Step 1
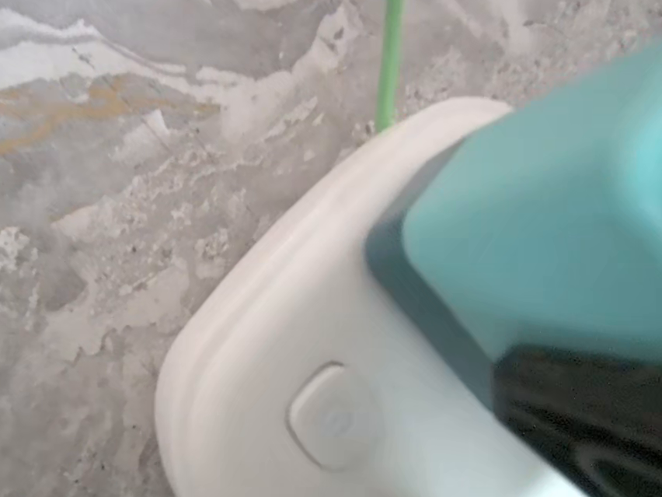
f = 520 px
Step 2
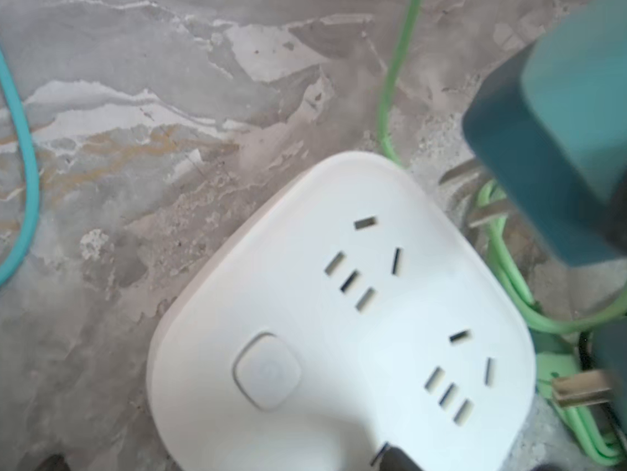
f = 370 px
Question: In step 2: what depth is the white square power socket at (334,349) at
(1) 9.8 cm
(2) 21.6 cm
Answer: 1

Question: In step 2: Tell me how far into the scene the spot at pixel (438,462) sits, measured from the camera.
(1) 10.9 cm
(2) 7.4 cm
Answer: 1

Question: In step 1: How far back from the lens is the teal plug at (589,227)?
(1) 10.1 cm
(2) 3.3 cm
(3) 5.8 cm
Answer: 3

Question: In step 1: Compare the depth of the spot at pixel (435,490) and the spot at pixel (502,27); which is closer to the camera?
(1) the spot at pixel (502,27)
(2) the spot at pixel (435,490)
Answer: 2

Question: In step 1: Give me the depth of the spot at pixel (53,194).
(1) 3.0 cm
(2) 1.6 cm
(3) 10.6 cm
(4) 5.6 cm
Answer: 3

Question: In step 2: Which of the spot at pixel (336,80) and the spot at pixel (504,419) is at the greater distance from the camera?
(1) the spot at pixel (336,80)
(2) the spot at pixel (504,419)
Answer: 1

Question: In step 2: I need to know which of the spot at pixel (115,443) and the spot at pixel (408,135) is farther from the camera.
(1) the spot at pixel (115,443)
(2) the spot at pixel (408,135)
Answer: 2

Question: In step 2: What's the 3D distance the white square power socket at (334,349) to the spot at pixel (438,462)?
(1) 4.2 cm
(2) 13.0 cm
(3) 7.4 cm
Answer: 1

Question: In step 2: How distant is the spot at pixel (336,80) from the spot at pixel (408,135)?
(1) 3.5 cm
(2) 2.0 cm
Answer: 1

